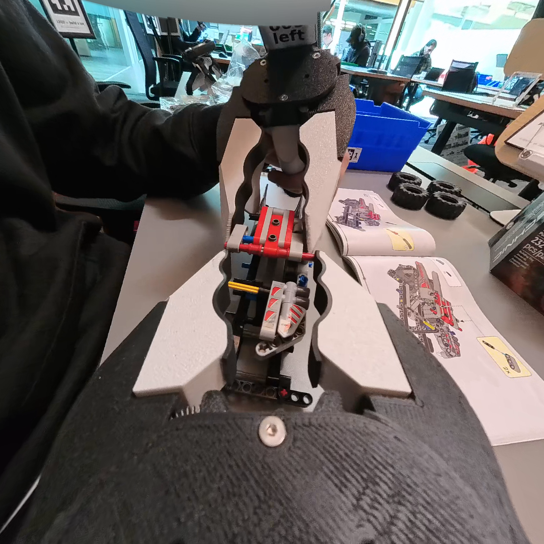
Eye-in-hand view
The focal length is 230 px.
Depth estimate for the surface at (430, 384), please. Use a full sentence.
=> The estimated depth of the surface at (430, 384) from the camera is 0.062 m.
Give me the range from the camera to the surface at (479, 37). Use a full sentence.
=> Seen from the camera, the surface at (479, 37) lies at a depth of 3.886 m.
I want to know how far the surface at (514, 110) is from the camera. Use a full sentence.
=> The camera's distance to the surface at (514, 110) comes out to 1.312 m.
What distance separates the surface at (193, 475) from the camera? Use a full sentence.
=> The surface at (193, 475) appears at a camera distance of 0.043 m.
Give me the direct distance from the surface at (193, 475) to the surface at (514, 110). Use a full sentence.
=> Measured in 3D, the distance from the surface at (193, 475) to the surface at (514, 110) is 2.129 m.
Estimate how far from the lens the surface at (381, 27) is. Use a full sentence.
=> The range from the camera to the surface at (381, 27) is 3.943 m.
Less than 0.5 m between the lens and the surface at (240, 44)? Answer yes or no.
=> No
